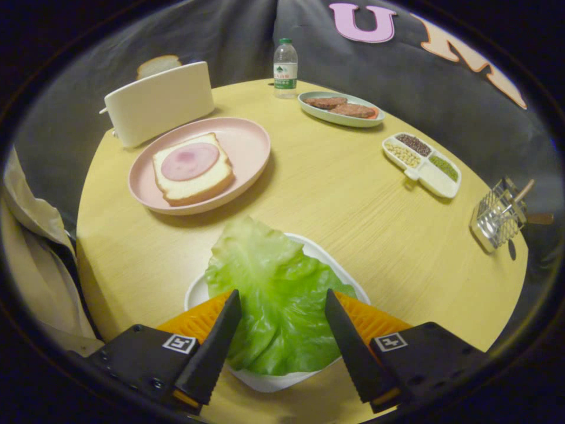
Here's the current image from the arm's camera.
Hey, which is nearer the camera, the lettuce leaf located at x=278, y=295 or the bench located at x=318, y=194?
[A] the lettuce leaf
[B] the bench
[A] the lettuce leaf
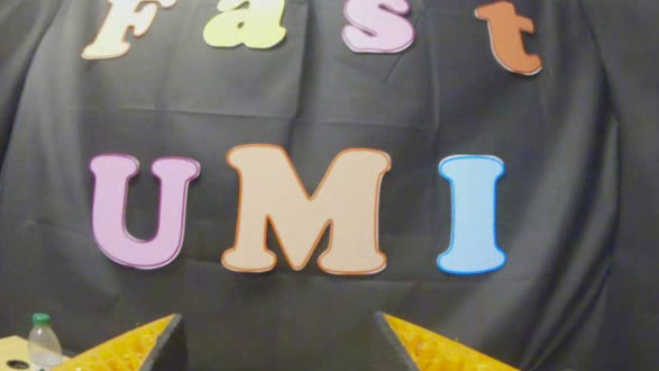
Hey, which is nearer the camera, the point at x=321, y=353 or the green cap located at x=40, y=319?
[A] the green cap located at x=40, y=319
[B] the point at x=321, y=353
[A] the green cap located at x=40, y=319
